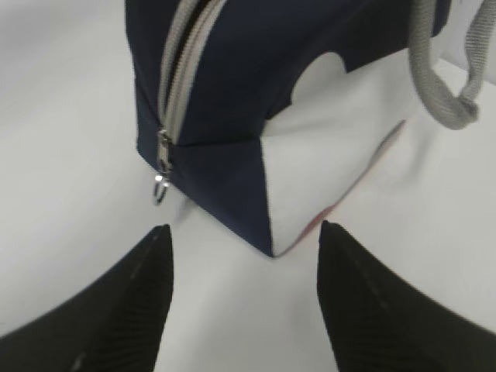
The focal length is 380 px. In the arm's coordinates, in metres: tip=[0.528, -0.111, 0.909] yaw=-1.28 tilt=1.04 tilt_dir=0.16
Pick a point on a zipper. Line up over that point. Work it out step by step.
Zipper: pixel (173, 104)
Going straight down, the gripper lands at: (192, 342)
Offset right in the image ~ -0.029 m
Offset up in the image ~ 0.088 m
Image right, in the arm's axes = (cos(yaw), sin(yaw)) = (cos(-1.28), sin(-1.28)) = (0.287, -0.958)
Image up, in the arm's axes = (-sin(yaw), cos(yaw)) = (0.958, 0.287)
Move = offset right * image right + offset up * image up = -0.029 * (0.287, -0.958) + 0.088 * (0.958, 0.287) = (0.076, 0.053) m
Target = tip + move = (0.528, -0.111) + (0.076, 0.053) = (0.604, -0.058) m
Length of the move = sqrt(0.076**2 + 0.053**2) = 0.093 m
Already lined up (within 0.02 m)? 0.093 >= 0.02, so no
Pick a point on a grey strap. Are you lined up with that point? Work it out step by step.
Grey strap: pixel (455, 112)
Going straight down, the gripper lands at: (192, 342)
Offset right in the image ~ 0.126 m
Offset up in the image ~ 0.100 m
Image right, in the arm's axes = (cos(yaw), sin(yaw)) = (cos(-1.28), sin(-1.28)) = (0.287, -0.958)
Image up, in the arm's axes = (-sin(yaw), cos(yaw)) = (0.958, 0.287)
Move = offset right * image right + offset up * image up = 0.126 * (0.287, -0.958) + 0.100 * (0.958, 0.287) = (0.132, -0.092) m
Target = tip + move = (0.528, -0.111) + (0.132, -0.092) = (0.660, -0.203) m
Length of the move = sqrt(0.132**2 + (-0.092)**2) = 0.161 m
Lined up (within 0.02 m)? 0.161 >= 0.02, so no
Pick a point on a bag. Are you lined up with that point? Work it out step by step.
Bag: pixel (271, 101)
Going straight down, the gripper lands at: (192, 342)
Offset right in the image ~ 0.019 m
Offset up in the image ~ 0.090 m
Image right, in the arm's axes = (cos(yaw), sin(yaw)) = (cos(-1.28), sin(-1.28)) = (0.287, -0.958)
Image up, in the arm's axes = (-sin(yaw), cos(yaw)) = (0.958, 0.287)
Move = offset right * image right + offset up * image up = 0.019 * (0.287, -0.958) + 0.090 * (0.958, 0.287) = (0.092, 0.008) m
Target = tip + move = (0.528, -0.111) + (0.092, 0.008) = (0.620, -0.103) m
Length of the move = sqrt(0.092**2 + 0.008**2) = 0.092 m
Lined up (within 0.02 m)? 0.092 >= 0.02, so no
